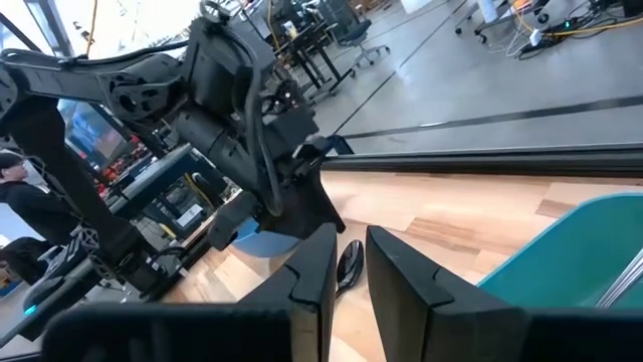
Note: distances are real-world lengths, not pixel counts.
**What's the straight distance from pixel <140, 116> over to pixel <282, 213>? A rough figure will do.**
roughly 18 cm

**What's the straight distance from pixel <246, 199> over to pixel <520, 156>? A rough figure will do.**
roughly 27 cm

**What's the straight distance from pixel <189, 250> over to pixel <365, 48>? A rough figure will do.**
roughly 486 cm

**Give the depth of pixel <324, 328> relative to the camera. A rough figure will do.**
It's roughly 7 cm from the lens.

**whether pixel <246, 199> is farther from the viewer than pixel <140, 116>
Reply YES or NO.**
NO

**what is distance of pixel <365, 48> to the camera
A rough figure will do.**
Depth: 492 cm.

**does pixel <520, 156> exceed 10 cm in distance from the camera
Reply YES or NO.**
YES

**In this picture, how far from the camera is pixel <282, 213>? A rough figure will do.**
The camera is 32 cm from pixel <282, 213>.

